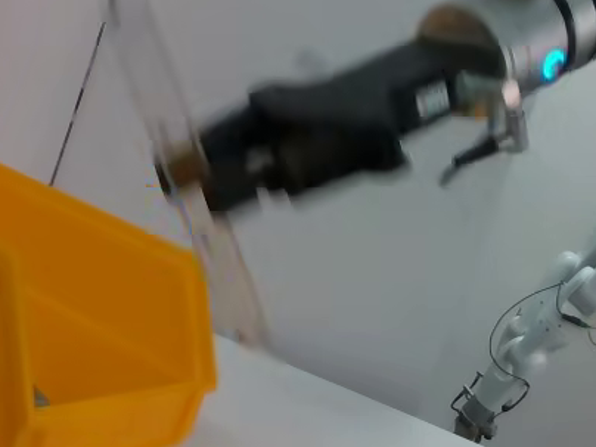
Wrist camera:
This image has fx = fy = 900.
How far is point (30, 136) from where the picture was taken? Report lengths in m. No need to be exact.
0.82 m

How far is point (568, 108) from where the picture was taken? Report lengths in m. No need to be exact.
2.32 m

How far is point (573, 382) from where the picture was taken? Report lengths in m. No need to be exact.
2.22 m

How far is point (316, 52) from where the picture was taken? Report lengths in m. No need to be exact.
0.82 m

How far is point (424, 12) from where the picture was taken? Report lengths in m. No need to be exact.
0.80 m

